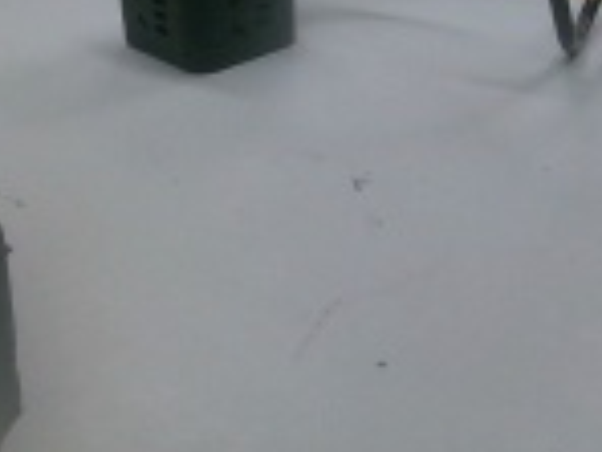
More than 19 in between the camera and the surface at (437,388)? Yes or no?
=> No.
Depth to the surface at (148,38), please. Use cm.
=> 37.6 cm.
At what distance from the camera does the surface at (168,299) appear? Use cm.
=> 23.7 cm.
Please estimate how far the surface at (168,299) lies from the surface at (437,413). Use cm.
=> 7.9 cm.
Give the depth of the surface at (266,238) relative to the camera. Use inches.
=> 10.3 in.
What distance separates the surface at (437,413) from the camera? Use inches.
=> 7.8 in.
